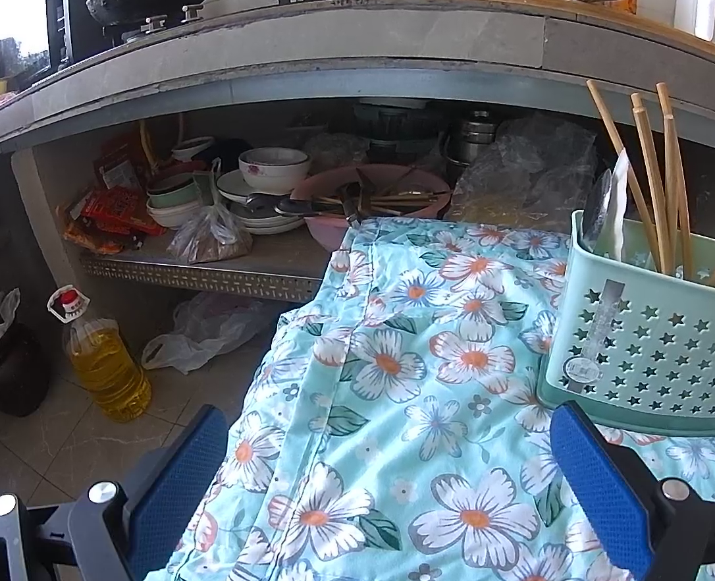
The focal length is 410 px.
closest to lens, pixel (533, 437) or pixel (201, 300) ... pixel (533, 437)
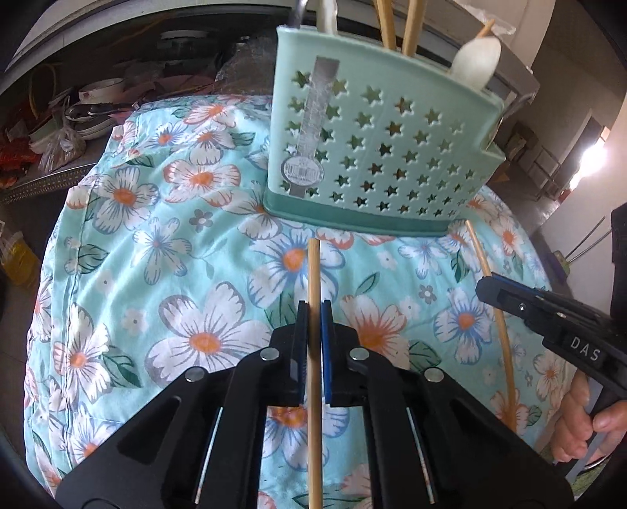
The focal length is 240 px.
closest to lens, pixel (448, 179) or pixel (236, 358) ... pixel (236, 358)
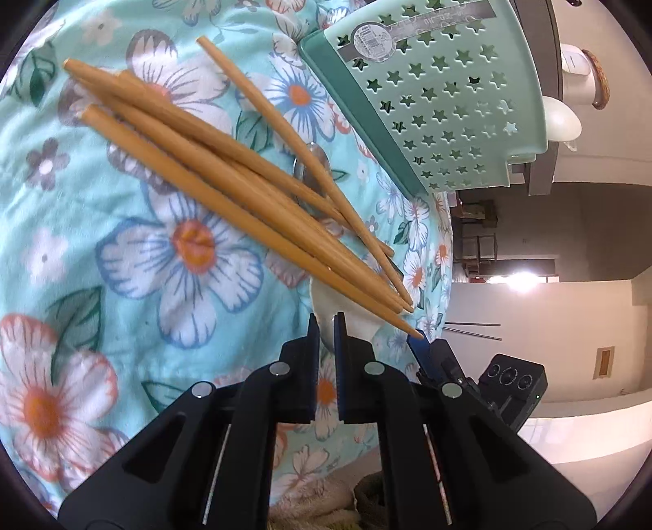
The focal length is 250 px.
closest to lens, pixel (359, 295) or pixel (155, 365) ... pixel (155, 365)
